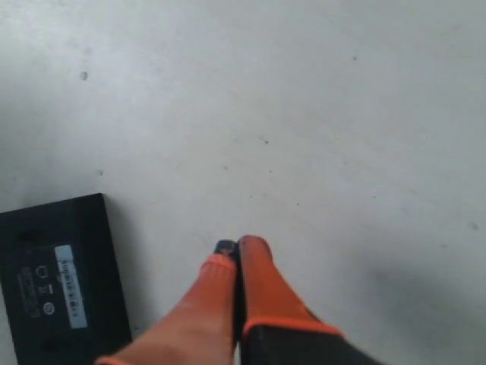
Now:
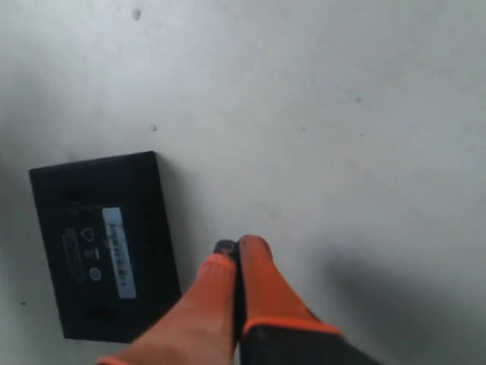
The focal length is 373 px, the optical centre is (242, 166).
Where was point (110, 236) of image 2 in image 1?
[62, 272]
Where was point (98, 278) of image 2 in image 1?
[51, 312]
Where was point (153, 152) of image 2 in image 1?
[100, 194]
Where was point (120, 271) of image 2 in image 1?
[71, 303]
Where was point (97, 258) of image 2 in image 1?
[51, 293]
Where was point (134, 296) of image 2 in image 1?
[85, 325]
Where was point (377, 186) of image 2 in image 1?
[290, 212]
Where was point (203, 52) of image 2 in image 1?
[143, 106]
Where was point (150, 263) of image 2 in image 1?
[100, 294]
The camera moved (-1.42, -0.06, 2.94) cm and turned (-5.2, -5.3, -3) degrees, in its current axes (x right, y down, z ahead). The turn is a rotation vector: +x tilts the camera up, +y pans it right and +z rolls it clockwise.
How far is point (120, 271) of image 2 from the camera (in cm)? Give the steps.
Match in image 1: (71, 303)
Lens distortion: small
With the camera's turn undone = (71, 303) rotated by (5.2, 5.3, 3) degrees = (110, 254)
Parallax in y = 254 − 271 = -17 px
Pixels from centre = 254 − 166 = 88 px
Depth = (focal length × move down − pixels from centre × move ahead) ÷ parallax = (373 × (-0.06) − 88 × 2.94) ÷ (-17) = (-22.38 − 258.72) ÷ (-17) = -281.1 ÷ (-17) = 16.5 cm
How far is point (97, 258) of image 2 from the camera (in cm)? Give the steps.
Match in image 1: (51, 293)
Lens distortion: small
With the camera's turn undone = (51, 293) rotated by (5.2, 5.3, 3) degrees = (92, 243)
Parallax in y = 243 − 258 = -15 px
Pixels from centre = 243 − 166 = 77 px
Depth = (focal length × move down − pixels from centre × move ahead) ÷ parallax = (373 × (-0.06) − 77 × 2.94) ÷ (-15) = (-22.38 − 226.38) ÷ (-15) = -248.76 ÷ (-15) = 16.6 cm
